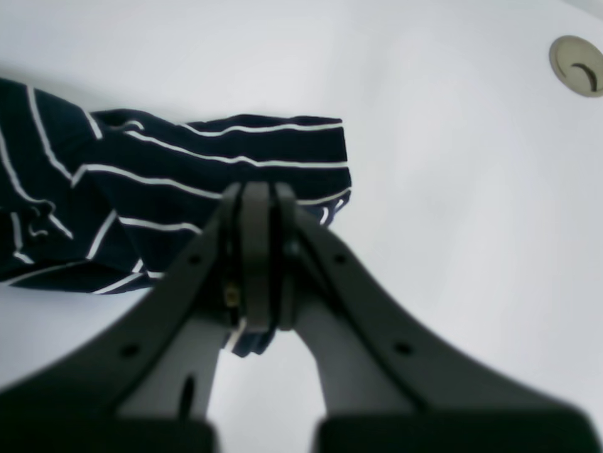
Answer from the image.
For the point at x=572, y=191 and the point at x=305, y=379, whose distance to the camera is larger?
point at x=572, y=191
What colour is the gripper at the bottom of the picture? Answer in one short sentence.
The gripper is black.
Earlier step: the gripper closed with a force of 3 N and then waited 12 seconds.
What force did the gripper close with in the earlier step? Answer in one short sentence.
It closed with a force of 3 N.
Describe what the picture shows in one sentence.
A black gripper reaches over a crumpled dark striped cloth lying on a white surface, with a round fitting near the top right corner.
How far away does the round fitting at pixel x=580, y=65 sit from the point where this was shot, in centimeters?
34.0
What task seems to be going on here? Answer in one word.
Folding
